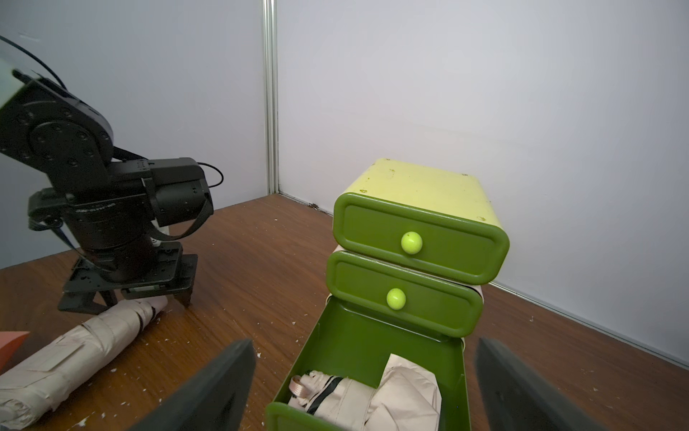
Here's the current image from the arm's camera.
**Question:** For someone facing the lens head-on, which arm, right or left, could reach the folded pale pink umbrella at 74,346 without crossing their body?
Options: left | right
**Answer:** right

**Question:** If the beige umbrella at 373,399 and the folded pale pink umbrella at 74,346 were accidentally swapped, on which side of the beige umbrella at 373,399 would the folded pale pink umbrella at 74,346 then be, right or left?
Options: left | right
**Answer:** right

